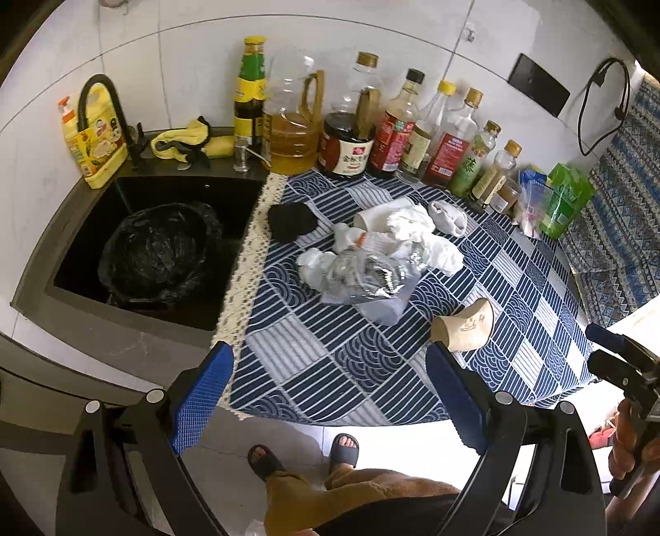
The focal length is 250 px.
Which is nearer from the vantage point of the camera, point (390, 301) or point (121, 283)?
point (390, 301)

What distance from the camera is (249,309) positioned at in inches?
12.52

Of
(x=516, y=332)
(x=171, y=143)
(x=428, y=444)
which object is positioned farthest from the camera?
(x=428, y=444)

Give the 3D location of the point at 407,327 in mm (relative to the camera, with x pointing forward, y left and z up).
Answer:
(341, -107, -71)

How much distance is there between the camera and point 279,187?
440 millimetres

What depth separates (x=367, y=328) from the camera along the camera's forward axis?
1.084 ft

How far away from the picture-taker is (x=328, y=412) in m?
0.270

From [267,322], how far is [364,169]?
1.170 ft

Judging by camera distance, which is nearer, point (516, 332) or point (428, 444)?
point (516, 332)

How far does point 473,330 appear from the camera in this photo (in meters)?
0.298

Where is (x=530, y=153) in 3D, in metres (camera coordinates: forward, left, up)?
(0.419, -0.481, 0.298)

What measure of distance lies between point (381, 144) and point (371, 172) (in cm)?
7.2

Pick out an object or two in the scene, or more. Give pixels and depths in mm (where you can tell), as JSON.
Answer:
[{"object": "white sock-like wad", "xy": [447, 217], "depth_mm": 402}, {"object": "black faucet", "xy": [117, 106]}, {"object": "tan paper cup", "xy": [463, 325], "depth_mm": 293}, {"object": "clear crushed plastic cup", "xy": [363, 280]}, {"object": "blue patterned cloth", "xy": [354, 363], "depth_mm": 306}, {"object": "black bag", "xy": [159, 251], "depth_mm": 499}]

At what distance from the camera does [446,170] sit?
1.570 feet

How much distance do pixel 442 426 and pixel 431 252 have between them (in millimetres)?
1139

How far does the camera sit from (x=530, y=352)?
1.128ft

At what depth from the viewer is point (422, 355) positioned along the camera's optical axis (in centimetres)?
31.9

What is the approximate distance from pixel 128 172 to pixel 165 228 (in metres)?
0.177
